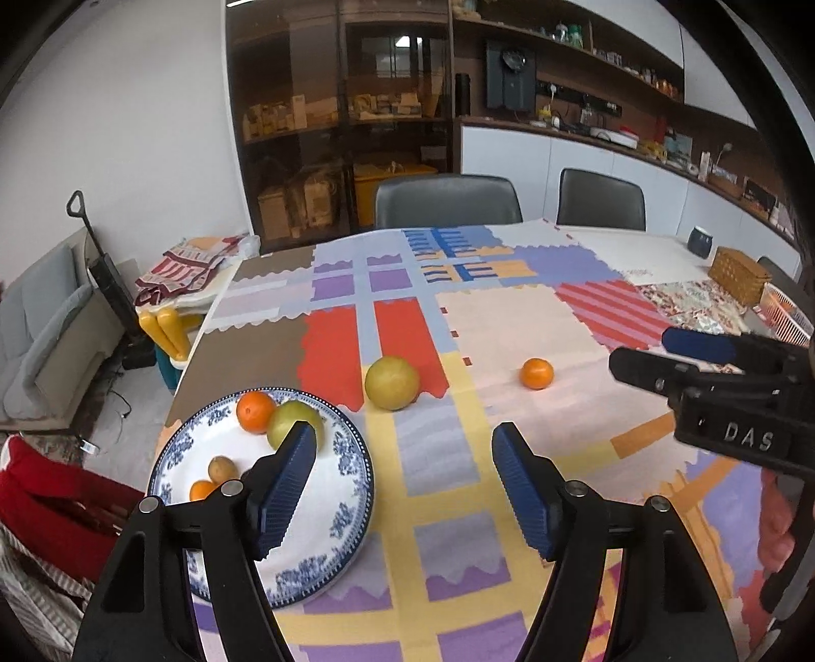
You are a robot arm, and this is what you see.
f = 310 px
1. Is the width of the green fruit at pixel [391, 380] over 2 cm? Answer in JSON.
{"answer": true}
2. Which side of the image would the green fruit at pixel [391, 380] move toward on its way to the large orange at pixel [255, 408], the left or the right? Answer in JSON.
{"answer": "left"}
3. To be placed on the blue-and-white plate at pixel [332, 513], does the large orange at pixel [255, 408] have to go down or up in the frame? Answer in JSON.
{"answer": "down"}
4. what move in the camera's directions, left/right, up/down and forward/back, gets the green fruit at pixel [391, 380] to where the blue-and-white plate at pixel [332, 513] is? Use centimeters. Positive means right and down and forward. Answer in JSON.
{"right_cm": -4, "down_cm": 10, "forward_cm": -6}
